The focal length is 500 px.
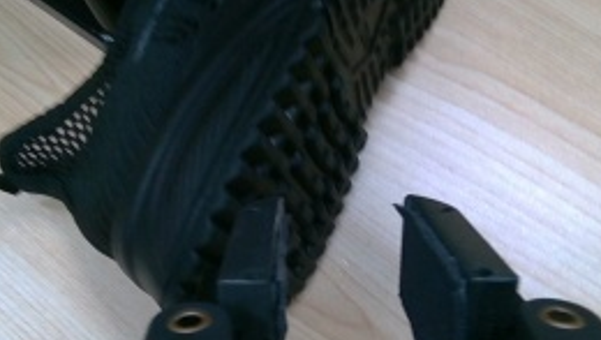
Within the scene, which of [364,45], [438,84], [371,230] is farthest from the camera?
[438,84]

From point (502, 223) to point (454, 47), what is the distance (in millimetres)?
89

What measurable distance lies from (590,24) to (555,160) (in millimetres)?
78

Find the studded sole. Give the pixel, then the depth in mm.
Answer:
[322, 86], 156 mm

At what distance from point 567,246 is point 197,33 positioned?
0.556 ft

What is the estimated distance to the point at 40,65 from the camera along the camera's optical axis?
0.809 feet

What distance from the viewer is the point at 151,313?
7.86 inches

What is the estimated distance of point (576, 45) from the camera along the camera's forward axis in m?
0.24

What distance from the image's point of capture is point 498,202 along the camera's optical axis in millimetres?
216

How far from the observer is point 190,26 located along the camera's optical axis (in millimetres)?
164

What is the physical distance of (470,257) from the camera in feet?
0.25

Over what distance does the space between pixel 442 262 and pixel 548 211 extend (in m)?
0.16

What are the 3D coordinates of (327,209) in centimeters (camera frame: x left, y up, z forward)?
(-1.0, -1.5, 19.1)

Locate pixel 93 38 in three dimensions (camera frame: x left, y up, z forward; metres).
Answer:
(0.099, 0.063, 0.246)

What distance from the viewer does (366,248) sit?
208 millimetres

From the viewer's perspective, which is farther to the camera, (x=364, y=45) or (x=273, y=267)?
(x=364, y=45)

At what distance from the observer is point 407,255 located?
0.320 ft

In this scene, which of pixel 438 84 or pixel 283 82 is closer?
pixel 283 82
